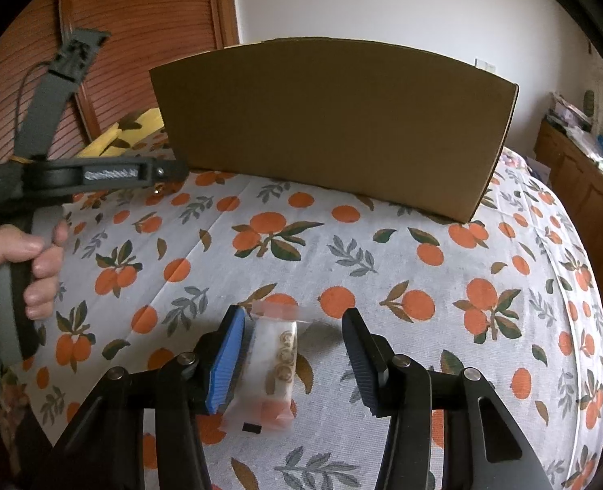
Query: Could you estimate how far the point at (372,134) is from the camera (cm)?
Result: About 15.7 cm.
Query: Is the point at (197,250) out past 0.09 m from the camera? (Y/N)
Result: Y.
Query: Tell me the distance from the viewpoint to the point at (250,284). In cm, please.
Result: Looks like 14.7 cm.
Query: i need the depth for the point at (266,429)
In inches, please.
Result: Roughly 3.6 in from the viewpoint.
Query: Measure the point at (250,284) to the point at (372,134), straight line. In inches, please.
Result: Roughly 5.1 in.
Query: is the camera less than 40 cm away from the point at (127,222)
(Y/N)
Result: Y.
